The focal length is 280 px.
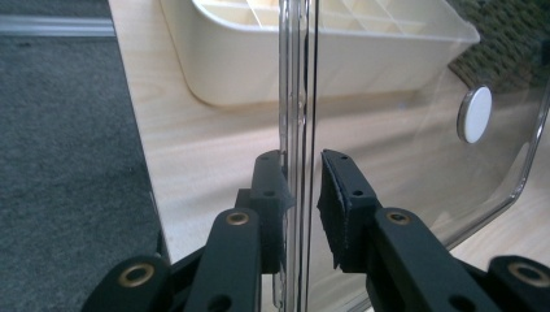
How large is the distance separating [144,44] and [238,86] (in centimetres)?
9.5

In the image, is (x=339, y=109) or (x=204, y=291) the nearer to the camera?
(x=204, y=291)

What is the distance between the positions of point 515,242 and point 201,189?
27.9 centimetres

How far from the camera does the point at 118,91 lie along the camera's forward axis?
0.961 m

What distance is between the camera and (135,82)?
0.208 meters

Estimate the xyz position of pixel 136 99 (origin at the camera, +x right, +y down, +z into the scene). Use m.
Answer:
(-0.098, -0.040, 0.200)

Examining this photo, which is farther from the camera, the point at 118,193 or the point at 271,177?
the point at 118,193

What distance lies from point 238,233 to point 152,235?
2.589 ft

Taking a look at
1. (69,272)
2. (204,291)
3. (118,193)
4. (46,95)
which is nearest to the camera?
(204,291)

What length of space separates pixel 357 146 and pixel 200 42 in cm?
15.7

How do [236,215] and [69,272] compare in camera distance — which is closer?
[236,215]

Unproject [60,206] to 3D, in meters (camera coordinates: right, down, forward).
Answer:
(-0.556, 0.131, 0.723)

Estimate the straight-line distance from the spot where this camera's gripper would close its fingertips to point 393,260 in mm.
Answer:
58

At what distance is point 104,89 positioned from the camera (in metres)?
0.948

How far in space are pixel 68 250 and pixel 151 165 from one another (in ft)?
2.280

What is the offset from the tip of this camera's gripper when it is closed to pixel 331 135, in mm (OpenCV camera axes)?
(40, -24, 136)

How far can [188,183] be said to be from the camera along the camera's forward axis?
0.587 ft

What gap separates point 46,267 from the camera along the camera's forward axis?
649mm

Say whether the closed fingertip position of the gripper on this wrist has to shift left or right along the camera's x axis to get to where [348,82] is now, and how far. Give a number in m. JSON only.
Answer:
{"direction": "right", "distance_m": 0.056}

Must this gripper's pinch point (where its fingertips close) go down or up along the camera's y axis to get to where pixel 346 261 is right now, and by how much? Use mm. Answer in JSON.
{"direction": "down", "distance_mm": 23}

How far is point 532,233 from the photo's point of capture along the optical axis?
26.6 cm

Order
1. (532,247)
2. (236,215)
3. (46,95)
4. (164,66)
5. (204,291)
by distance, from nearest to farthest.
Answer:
(204,291)
(236,215)
(164,66)
(532,247)
(46,95)

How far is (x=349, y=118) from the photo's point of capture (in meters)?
0.266

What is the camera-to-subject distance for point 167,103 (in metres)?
0.207

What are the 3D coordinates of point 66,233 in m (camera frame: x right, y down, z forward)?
(-0.519, 0.194, 0.696)

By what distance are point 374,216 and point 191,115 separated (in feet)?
0.548

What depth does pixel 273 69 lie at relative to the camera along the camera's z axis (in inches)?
7.89
